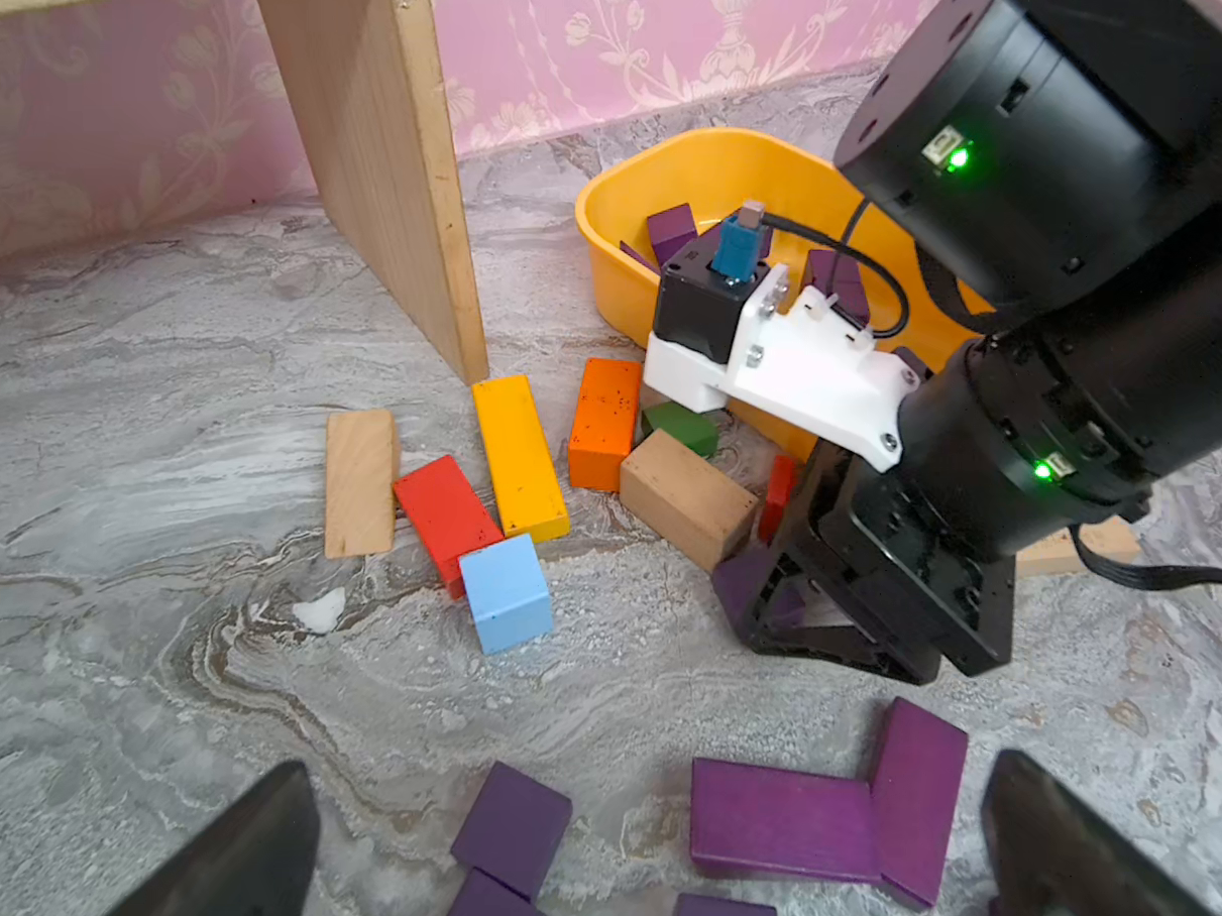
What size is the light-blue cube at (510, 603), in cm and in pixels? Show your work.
Actual size ~ 3.9 cm
Endpoints: (490, 546), (523, 641)
Size in the image = sqrt((523 - 490)**2 + (641 - 546)**2) = 101 px
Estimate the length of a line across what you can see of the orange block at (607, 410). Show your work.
Actual size ~ 6.3 cm
Endpoints: (592, 488), (617, 360)
Size in the image = sqrt((617 - 592)**2 + (488 - 360)**2) = 130 px
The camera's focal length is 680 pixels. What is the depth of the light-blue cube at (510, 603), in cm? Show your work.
Depth = focal length * actual size / size in the image = 680 * 3.9 / 101 = 26.3 cm
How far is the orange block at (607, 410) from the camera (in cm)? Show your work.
Depth = focal length * actual size / size in the image = 680 * 6.3 / 130 = 33.0 cm
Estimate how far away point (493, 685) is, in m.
0.274
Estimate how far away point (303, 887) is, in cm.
9.2
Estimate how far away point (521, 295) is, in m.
0.432
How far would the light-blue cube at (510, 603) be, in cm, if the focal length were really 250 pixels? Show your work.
Depth = focal length * actual size / size in the image = 250 * 3.9 / 101 = 9.7 cm
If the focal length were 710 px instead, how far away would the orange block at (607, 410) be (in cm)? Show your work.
Depth = focal length * actual size / size in the image = 710 * 6.3 / 130 = 34.4 cm
